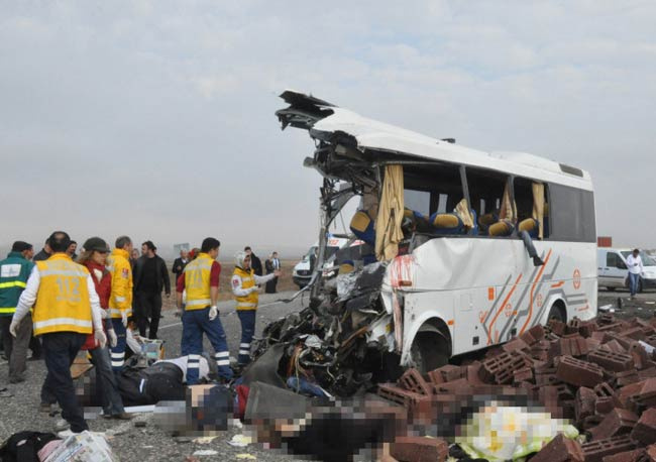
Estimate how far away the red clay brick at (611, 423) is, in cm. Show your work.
Opposite edges: (590, 430), (638, 417)
Real size ≈ 40.8 cm
Apparent size = sqrt((638 - 590)^2 + (430 - 417)^2) = 50 px
Focal length ≈ 610 px
Depth = focal length * real size / apparent size = 610 * 40.8 / 50 = 497.8 cm
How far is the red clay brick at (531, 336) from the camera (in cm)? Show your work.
Opposite edges: (522, 340), (543, 327)
Real size ≈ 32.9 cm
Apparent size = sqrt((543 - 522)^2 + (340 - 327)^2) = 25 px
Depth = focal length * real size / apparent size = 610 * 32.9 / 25 = 802.8 cm
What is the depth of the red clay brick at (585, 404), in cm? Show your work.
Opposite edges: (583, 386), (577, 421)
Real size ≈ 32.7 cm
Apparent size = sqrt((583 - 577)^2 + (421 - 386)^2) = 36 px
Depth = focal length * real size / apparent size = 610 * 32.7 / 36 = 554.1 cm
